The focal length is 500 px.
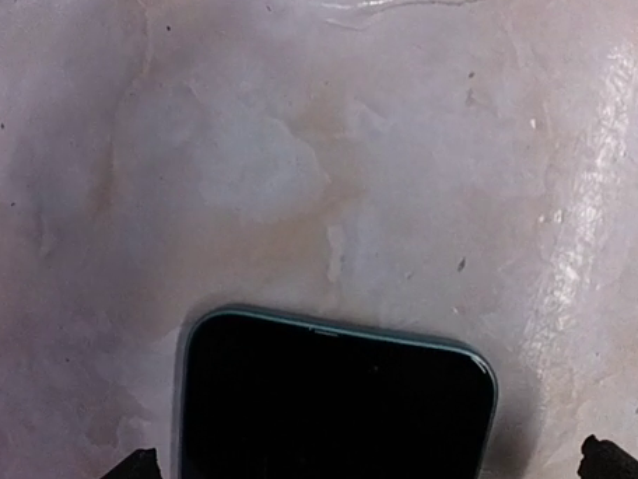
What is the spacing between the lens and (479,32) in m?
0.108

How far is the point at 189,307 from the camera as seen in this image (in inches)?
4.62

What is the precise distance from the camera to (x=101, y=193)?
119 mm

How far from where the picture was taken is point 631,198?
0.345 feet

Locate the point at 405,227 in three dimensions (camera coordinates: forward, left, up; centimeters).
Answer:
(11.1, -2.0, 0.3)

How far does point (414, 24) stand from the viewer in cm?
10.9

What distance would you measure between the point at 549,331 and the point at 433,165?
0.049m

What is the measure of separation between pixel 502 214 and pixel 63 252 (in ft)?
0.367

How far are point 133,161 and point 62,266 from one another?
3.5cm

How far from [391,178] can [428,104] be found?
0.77 inches

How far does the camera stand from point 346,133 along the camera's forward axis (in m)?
0.112

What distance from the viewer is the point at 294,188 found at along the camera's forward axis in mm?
114

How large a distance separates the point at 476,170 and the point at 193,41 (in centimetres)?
7.6

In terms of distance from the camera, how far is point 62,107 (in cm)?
11.9

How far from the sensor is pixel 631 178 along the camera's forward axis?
4.13 inches

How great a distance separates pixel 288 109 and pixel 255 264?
3.7 cm

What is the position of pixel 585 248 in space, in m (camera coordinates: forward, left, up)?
(0.107, -0.064, -0.002)

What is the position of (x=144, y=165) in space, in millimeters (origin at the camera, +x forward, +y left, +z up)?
(117, 43, 18)
